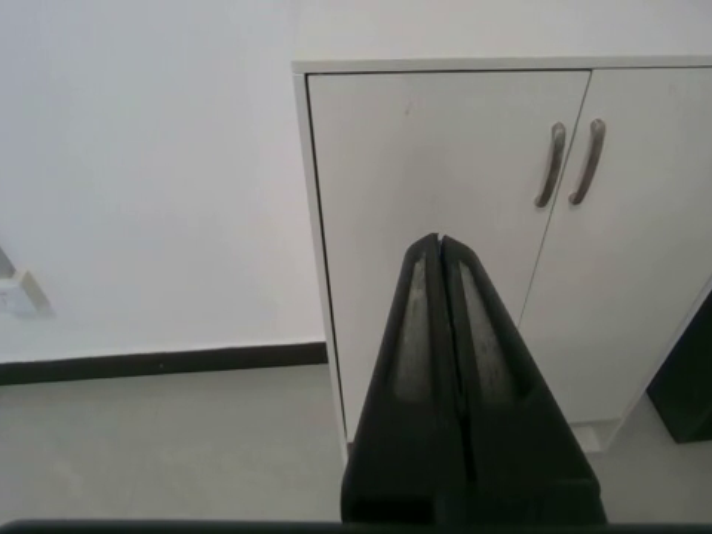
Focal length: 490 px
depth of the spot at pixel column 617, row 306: 0.568 meters
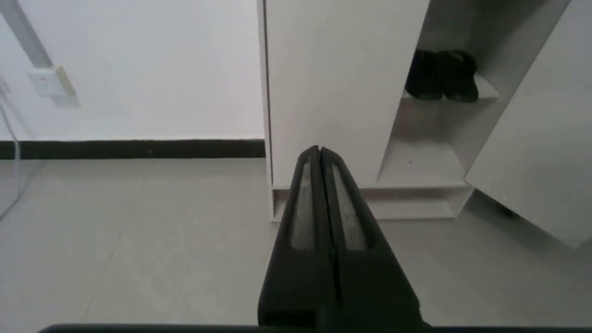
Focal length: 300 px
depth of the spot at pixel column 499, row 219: 0.786 meters
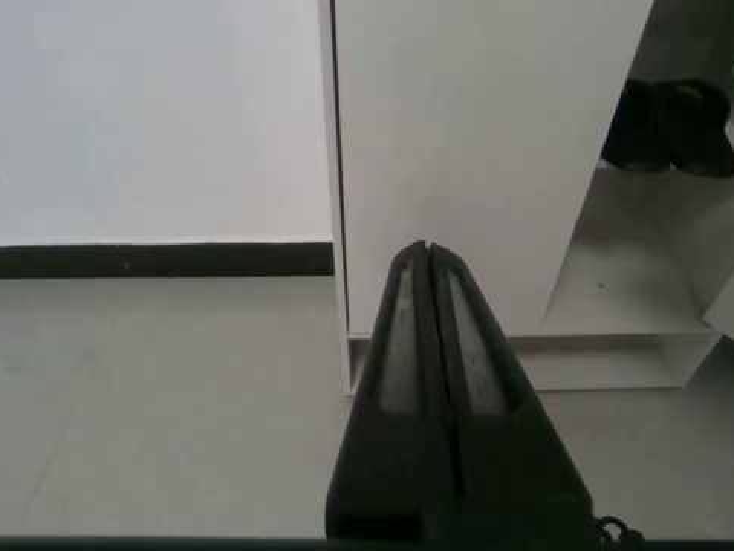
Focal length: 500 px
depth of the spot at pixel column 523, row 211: 0.466 meters
